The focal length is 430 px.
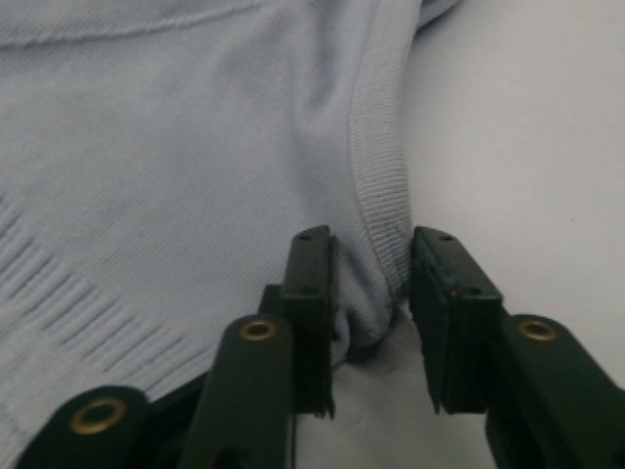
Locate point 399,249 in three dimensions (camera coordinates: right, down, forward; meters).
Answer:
(0.019, 0.003, 0.093)

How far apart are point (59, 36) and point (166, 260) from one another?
107mm

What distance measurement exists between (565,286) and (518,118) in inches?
2.58

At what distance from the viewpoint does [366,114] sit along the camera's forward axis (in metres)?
0.102

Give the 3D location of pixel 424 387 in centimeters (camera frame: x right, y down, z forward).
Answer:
(2.8, 3.8, 10.4)

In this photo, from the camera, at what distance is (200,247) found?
108 millimetres

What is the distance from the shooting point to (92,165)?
0.127 meters

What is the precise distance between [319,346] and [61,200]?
0.287 ft

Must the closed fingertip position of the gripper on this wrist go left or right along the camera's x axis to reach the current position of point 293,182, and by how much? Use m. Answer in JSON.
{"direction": "left", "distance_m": 0.020}

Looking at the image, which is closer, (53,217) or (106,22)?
(53,217)

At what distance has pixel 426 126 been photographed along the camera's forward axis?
14.8 centimetres

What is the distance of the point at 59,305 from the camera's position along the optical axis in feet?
0.331

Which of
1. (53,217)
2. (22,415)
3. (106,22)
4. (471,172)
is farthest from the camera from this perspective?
(106,22)

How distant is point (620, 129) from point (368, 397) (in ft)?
0.430

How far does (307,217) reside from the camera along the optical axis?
0.109 m

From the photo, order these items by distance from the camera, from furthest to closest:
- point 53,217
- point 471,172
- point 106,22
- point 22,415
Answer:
point 106,22
point 471,172
point 53,217
point 22,415

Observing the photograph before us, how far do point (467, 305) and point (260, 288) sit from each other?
1.95 inches

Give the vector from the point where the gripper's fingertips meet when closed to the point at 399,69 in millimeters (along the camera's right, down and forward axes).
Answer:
(8, -51, 0)

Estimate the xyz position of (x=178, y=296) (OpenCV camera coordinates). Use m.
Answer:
(-0.031, 0.014, 0.101)

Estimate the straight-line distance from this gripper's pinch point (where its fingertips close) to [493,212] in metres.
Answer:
0.047

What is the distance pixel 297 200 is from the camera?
11.3cm

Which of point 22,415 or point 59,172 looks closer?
point 22,415

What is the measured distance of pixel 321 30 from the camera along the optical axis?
0.155 m

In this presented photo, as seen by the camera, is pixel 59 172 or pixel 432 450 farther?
pixel 59 172

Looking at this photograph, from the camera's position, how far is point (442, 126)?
148 mm

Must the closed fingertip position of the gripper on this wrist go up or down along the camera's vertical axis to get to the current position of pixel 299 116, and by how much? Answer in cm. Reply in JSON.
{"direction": "up", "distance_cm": 4.2}

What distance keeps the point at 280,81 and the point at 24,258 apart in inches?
3.66
